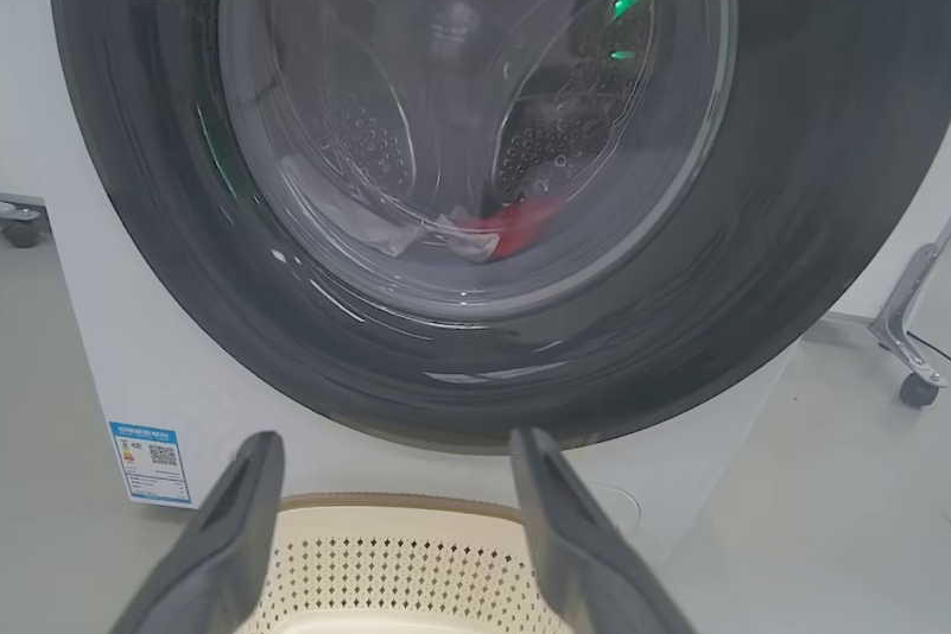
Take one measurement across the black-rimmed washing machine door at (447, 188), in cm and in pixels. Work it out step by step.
True size ≈ 38.5 cm
Edges: (103, 188), (917, 188)
Size in pixels = 917 - 103 = 814 px
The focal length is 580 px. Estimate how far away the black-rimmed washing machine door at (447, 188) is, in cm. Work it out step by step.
Depth = focal length * true size / size in pixels = 580 * 38.5 / 814 = 27.4 cm
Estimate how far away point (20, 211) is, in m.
0.979
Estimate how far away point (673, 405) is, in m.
0.333
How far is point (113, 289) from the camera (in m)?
0.393
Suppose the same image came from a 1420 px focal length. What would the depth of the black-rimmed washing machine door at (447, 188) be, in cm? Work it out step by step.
Depth = focal length * true size / size in pixels = 1420 * 38.5 / 814 = 67.2 cm
